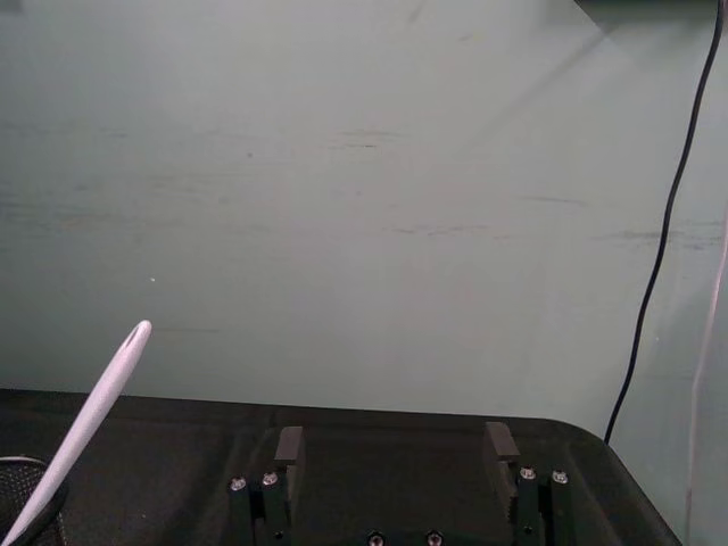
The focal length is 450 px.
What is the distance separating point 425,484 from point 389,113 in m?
0.520

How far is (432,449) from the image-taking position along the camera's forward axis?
0.406 meters

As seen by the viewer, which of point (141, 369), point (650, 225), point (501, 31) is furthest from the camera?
point (141, 369)

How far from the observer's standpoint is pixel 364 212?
72.3 centimetres

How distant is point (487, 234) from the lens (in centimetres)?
72.4

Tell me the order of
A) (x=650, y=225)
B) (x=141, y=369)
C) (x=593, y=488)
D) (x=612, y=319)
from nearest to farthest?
(x=593, y=488)
(x=650, y=225)
(x=612, y=319)
(x=141, y=369)

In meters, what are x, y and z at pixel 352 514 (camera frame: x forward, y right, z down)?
(0.341, -0.009, 0.185)

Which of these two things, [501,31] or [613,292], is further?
[613,292]

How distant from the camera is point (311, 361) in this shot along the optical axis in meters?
0.801

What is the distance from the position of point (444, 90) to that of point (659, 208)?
387 mm

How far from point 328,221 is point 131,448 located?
0.439m

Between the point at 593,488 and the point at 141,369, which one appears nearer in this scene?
the point at 593,488

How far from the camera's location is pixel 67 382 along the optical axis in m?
0.838

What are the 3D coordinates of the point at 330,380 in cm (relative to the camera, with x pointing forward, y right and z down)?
(80.9, -5.9, 19.3)

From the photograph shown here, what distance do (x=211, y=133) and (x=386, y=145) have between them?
0.275m

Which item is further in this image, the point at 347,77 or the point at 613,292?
the point at 613,292

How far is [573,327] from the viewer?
2.491 feet

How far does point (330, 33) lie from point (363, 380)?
567 mm

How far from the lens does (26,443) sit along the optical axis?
0.399 meters

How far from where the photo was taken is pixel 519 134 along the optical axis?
67.9cm

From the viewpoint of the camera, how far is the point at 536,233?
0.719 metres

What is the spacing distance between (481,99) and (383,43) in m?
0.166

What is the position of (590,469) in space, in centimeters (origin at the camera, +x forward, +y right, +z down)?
(39.2, 20.1, 17.3)
